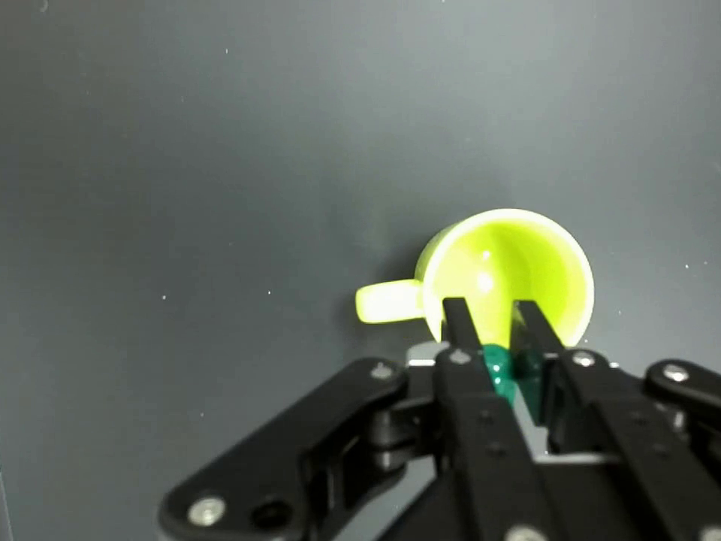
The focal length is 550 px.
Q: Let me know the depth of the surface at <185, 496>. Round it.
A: 9 centimeters.
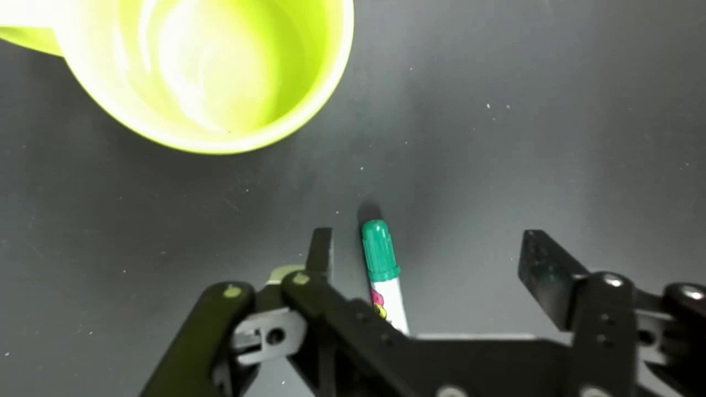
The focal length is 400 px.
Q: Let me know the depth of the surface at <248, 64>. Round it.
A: 21 centimeters.
